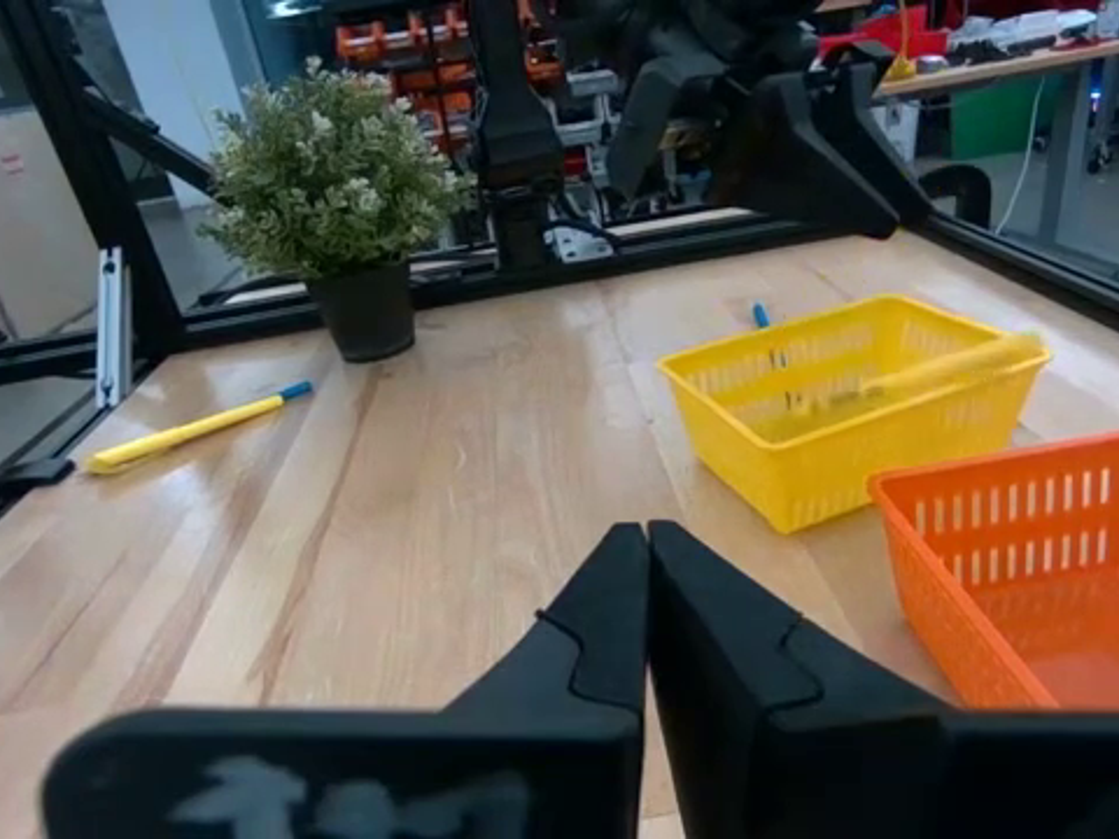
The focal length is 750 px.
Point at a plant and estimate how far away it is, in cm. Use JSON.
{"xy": [339, 187], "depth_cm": 52.5}
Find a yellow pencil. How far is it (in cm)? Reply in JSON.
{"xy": [115, 457], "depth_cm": 50.6}
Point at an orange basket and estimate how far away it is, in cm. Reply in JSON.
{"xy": [1101, 562], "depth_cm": 28.7}
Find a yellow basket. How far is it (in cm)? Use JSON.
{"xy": [793, 453], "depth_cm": 31.6}
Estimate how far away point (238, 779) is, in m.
0.035
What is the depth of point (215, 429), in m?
0.541
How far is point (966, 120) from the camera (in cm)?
371.2
